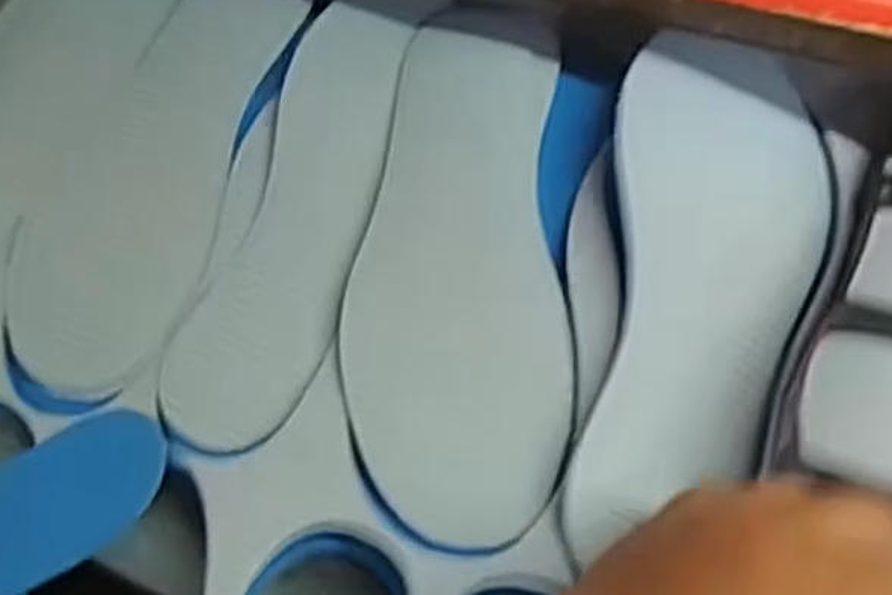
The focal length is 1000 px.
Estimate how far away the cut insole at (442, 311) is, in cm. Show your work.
Endpoints: (456, 10), (456, 548)
Physical size ≈ 24.6 cm
Size in pixels = 548 − 10 = 538 px
Distance from the camera = focal length × physical size ÷ size in pixels = 1000 × 24.6 ÷ 538 = 45.7 cm
